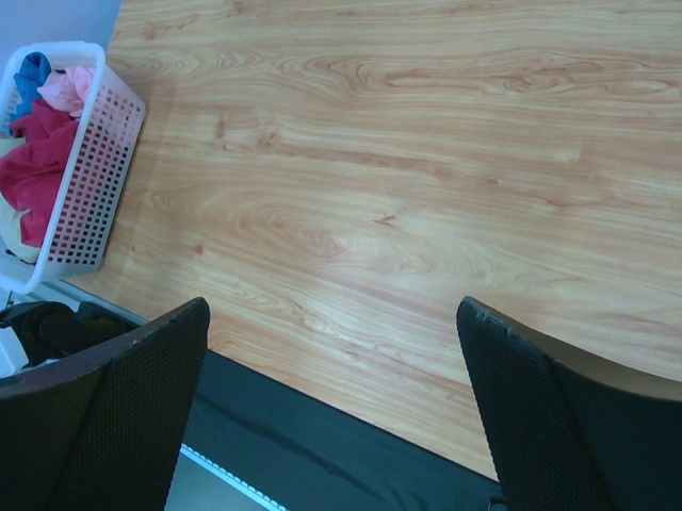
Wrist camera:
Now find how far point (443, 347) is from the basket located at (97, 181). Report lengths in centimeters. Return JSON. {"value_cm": 51.2}
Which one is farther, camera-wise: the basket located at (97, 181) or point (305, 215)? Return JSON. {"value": "basket located at (97, 181)"}
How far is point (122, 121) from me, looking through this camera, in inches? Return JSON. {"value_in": 23.2}
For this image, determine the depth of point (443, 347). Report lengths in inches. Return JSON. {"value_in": 15.3}
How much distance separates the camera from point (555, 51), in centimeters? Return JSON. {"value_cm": 38.2}
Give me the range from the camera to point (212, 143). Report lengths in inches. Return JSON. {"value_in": 22.2}
